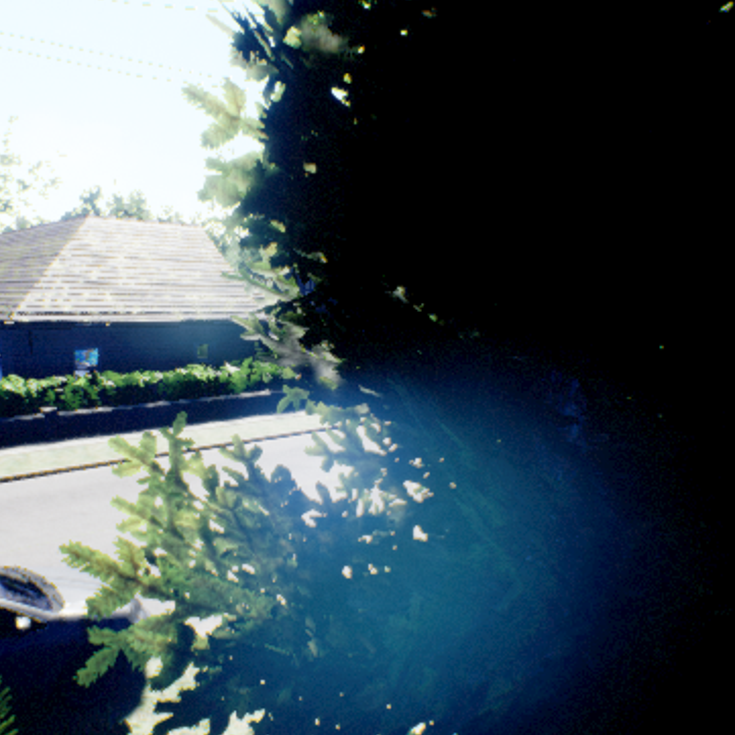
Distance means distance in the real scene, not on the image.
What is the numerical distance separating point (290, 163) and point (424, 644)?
2.00m

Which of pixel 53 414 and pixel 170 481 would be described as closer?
pixel 170 481

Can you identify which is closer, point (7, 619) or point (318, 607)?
point (318, 607)

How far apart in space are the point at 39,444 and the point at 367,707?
17.2m

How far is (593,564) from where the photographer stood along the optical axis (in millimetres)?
2390

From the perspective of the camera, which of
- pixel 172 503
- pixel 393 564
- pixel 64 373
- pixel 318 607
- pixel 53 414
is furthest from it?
pixel 64 373

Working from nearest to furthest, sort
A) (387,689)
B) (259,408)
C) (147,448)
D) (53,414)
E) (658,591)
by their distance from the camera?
(387,689)
(658,591)
(147,448)
(53,414)
(259,408)

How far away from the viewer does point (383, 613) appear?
3.62 m

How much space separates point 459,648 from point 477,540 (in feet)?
4.66

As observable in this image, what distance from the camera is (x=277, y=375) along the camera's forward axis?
83.7ft

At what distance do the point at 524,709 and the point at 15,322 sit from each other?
21.0m

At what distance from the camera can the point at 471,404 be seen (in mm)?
3755

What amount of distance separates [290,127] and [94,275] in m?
23.3

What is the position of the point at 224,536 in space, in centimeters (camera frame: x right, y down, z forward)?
(-84, 99, 372)

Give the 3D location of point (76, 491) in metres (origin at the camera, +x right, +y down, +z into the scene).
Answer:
(-6.55, 2.81, 13.78)

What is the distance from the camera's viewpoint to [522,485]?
2482 mm

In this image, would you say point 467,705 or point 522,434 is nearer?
point 467,705

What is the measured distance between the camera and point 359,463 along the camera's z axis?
530 centimetres

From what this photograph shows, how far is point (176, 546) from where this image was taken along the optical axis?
11.8 ft

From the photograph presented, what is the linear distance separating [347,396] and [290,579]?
3.52 feet

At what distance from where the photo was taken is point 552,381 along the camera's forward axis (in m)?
3.92

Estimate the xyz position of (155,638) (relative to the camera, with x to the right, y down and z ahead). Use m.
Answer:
(-0.94, 1.20, 2.75)

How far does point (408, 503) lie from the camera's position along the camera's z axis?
203 inches
